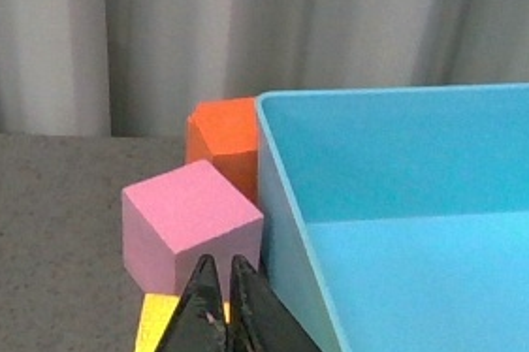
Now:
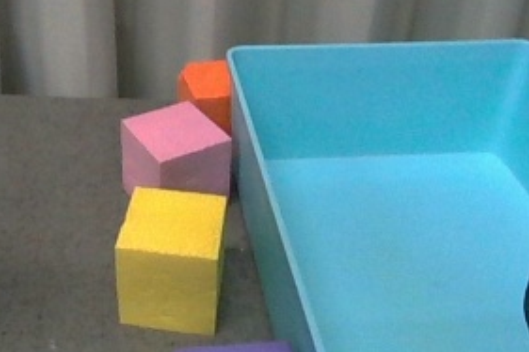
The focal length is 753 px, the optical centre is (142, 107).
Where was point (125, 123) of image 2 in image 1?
[127, 192]
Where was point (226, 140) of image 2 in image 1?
[258, 215]
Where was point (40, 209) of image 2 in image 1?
[20, 299]
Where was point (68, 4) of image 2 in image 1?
[52, 28]
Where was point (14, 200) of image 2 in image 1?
out of view
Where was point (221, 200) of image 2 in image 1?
hidden
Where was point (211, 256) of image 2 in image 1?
out of view
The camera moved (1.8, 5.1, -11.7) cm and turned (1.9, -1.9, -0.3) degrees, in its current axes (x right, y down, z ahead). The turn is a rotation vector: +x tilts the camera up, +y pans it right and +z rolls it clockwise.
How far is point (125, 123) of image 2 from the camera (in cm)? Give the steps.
Match in image 1: (127, 192)
Lens distortion: small
With the camera's turn undone = (127, 192) rotated by (-1.9, 1.9, 0.3) degrees = (151, 217)
Disparity in y = 217 - 123 = 94 px
Pixels from centre = 217 - 107 = 110 px
Depth = (focal length * move down - pixels from centre * move ahead) / disparity = (753 * 5.1 - 110 * (-11.7)) / 94 = (3840.3 - (-1287)) / 94 = 5127.3 / 94 = 54.5 cm
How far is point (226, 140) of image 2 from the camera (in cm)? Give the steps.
Match in image 1: (258, 215)
Lens distortion: small
With the camera's turn undone = (258, 215) rotated by (-1.9, 1.9, 0.3) degrees = (284, 242)
Disparity in y = 242 - 140 = 102 px
Pixels from centre = 242 - 107 = 135 px
Depth = (focal length * move down - pixels from centre * move ahead) / disparity = (753 * 5.1 - 135 * (-11.7)) / 102 = (3840.3 - (-1579.5)) / 102 = 5419.8 / 102 = 53.1 cm
